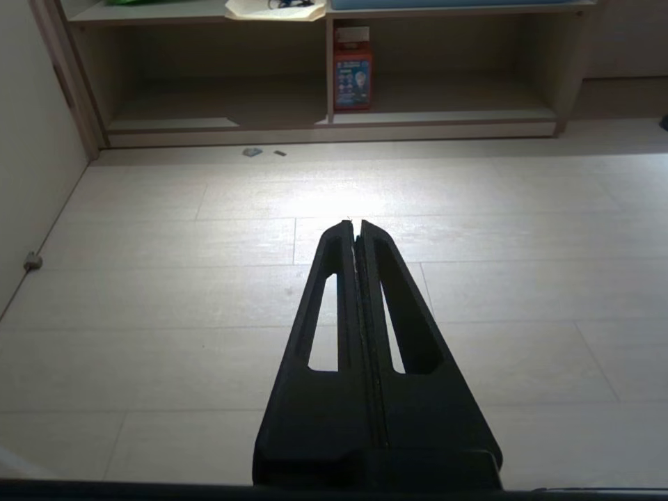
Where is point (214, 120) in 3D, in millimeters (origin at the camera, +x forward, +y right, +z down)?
(1576, -419, -457)

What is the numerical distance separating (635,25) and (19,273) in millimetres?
2360

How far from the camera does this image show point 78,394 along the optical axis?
851 millimetres

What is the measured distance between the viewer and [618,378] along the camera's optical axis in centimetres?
87.0

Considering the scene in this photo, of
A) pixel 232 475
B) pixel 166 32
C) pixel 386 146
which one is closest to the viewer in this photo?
pixel 232 475

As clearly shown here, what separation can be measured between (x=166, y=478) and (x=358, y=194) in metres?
0.90

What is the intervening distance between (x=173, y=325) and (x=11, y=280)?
0.45m

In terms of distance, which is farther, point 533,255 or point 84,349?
point 533,255

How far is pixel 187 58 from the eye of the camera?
72.70 inches

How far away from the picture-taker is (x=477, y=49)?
1.88 m

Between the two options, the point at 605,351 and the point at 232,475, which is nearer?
the point at 232,475

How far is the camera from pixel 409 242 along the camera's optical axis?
1170 mm

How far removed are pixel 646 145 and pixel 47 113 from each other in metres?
1.89

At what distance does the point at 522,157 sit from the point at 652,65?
1.01 m

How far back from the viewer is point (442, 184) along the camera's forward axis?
1.38 m

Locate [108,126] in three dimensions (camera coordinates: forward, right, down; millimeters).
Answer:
(1531, -778, -428)

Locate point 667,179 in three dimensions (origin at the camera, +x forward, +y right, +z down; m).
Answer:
(1.399, 1.008, -0.215)

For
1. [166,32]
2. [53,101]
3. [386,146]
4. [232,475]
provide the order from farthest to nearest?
[166,32]
[386,146]
[53,101]
[232,475]

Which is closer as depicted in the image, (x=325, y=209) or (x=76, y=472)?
(x=76, y=472)

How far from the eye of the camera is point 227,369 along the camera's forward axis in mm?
886

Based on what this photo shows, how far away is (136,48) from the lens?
5.907ft

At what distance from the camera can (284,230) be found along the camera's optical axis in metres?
1.22

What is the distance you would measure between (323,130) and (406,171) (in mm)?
333
